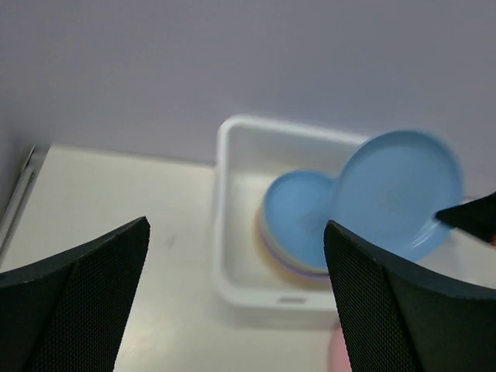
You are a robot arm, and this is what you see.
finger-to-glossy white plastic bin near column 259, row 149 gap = 0.444 m.
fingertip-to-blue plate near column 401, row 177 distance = 0.365 m.
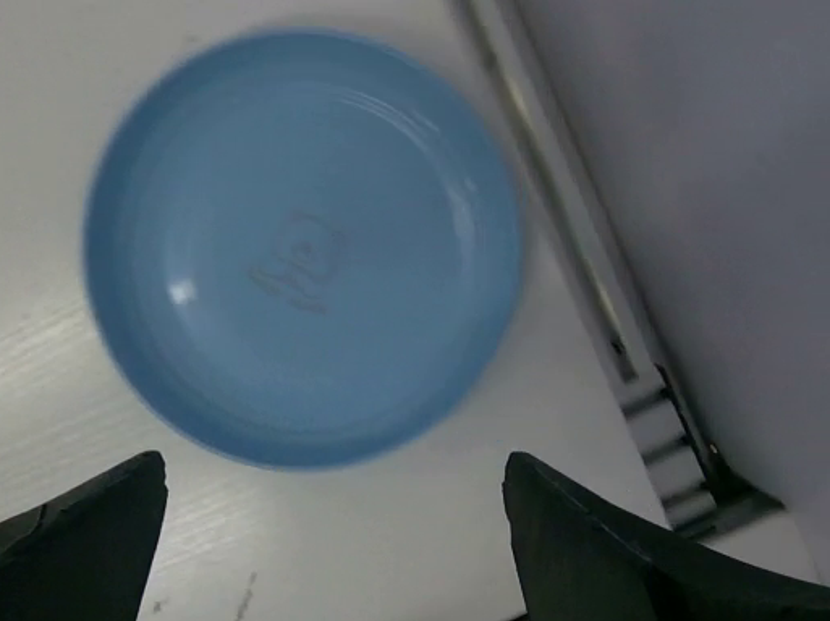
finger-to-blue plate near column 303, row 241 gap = 0.184 m.
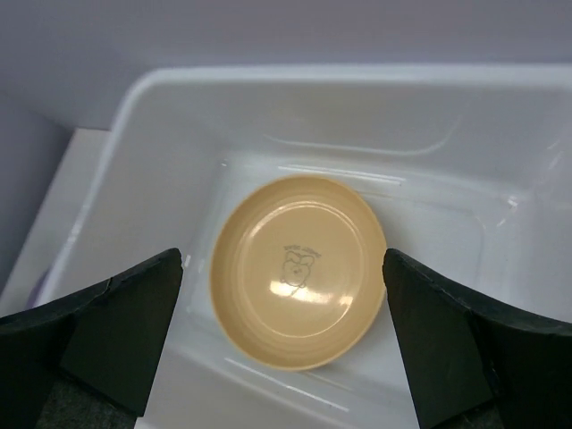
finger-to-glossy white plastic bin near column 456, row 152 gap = 0.227 m.
